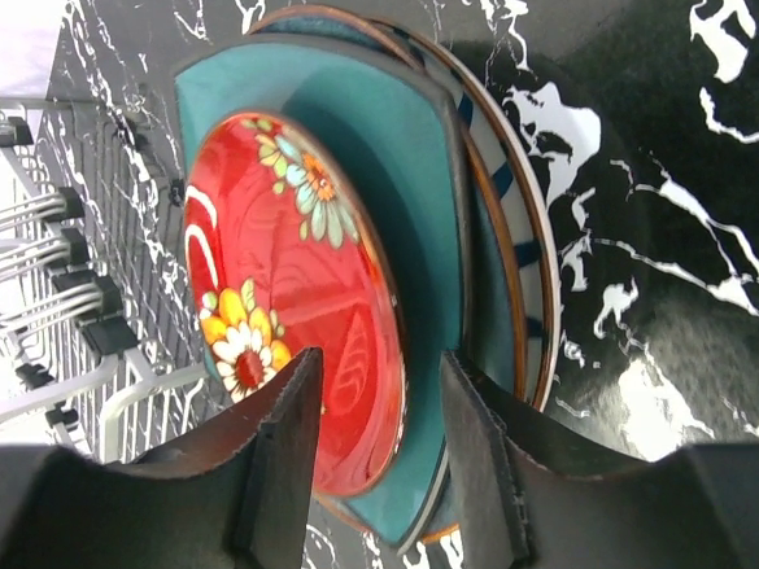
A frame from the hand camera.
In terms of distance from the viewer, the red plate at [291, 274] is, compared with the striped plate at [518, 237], farther.
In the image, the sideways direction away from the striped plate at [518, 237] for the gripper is left.
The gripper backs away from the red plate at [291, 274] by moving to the right.
